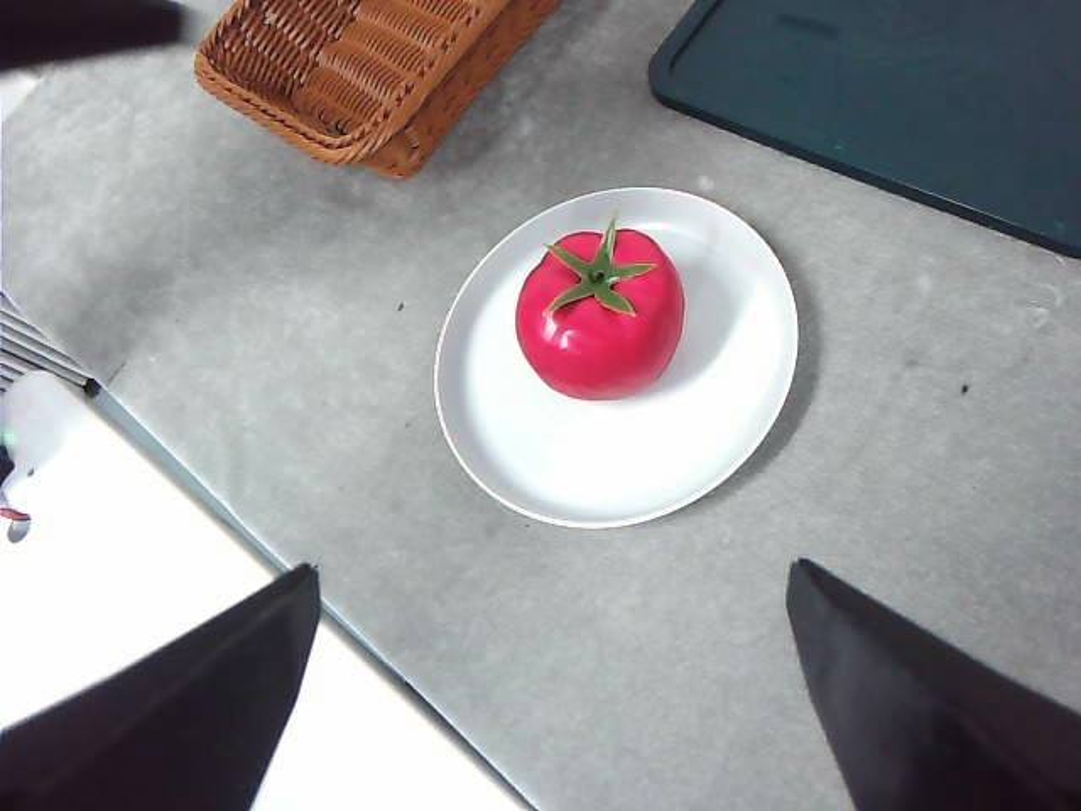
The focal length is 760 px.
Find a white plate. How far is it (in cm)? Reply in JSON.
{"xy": [571, 463], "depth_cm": 37.8}
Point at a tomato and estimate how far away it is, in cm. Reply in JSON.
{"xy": [598, 320], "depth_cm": 33.6}
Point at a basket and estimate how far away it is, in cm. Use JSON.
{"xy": [365, 83], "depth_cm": 52.7}
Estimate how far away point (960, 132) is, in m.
0.374
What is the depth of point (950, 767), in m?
0.080
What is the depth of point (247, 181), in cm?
53.9
